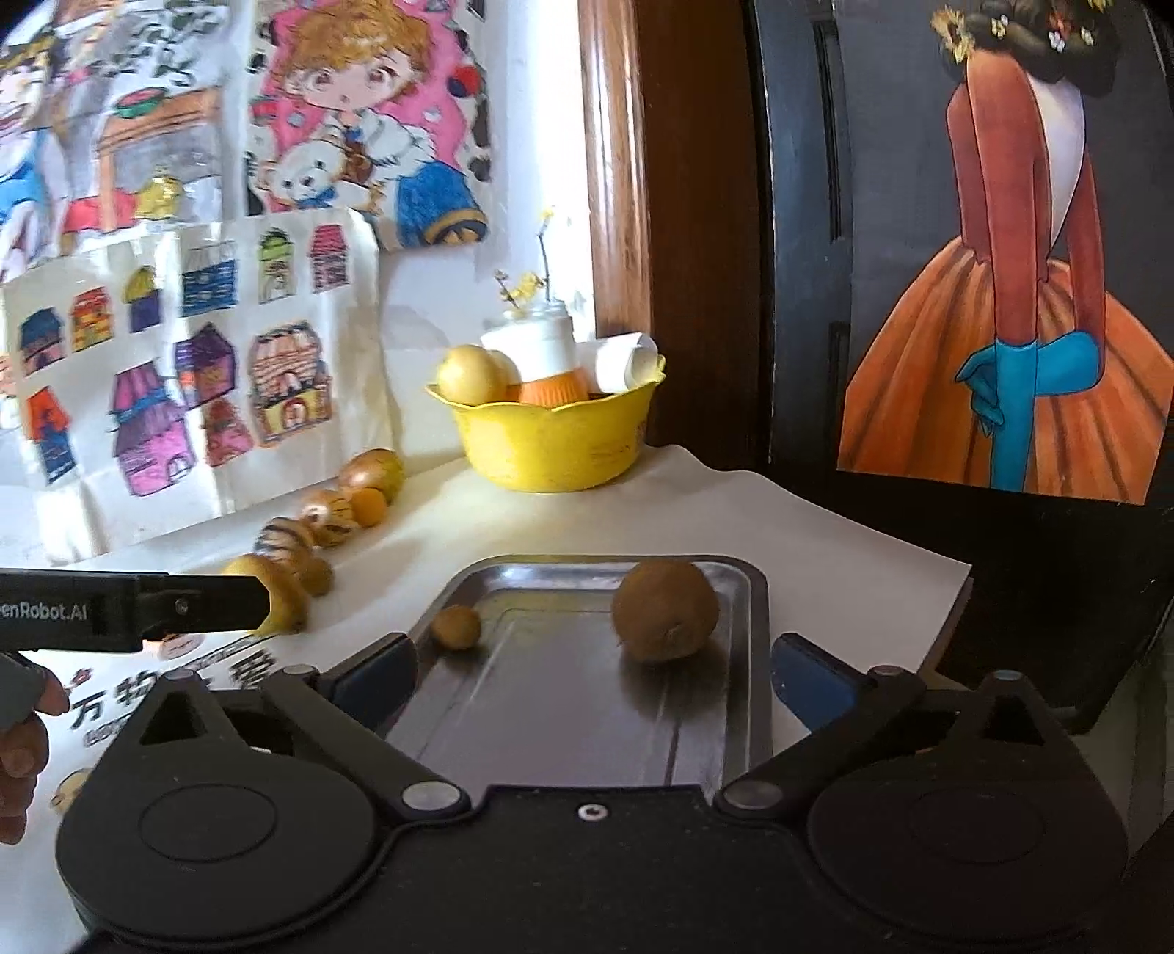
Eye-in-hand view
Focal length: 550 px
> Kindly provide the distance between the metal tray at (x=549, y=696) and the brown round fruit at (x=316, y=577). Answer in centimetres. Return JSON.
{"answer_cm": 20.3}
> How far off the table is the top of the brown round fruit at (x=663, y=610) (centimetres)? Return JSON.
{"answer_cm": 5.5}
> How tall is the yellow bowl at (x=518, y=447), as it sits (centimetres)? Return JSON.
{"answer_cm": 8.8}
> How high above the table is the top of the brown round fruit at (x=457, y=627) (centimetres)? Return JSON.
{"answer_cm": 2.1}
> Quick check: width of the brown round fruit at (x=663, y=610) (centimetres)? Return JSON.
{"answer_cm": 5.4}
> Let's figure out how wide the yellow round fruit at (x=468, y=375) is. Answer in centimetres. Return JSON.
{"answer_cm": 5.2}
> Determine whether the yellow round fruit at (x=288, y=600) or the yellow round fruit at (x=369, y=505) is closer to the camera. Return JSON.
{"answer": "yellow round fruit at (x=288, y=600)"}
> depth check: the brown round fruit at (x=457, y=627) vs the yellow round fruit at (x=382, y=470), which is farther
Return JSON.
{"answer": "yellow round fruit"}
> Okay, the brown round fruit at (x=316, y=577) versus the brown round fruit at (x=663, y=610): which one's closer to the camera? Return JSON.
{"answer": "brown round fruit at (x=663, y=610)"}
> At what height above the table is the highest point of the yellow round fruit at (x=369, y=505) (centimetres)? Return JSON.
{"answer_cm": 2.6}
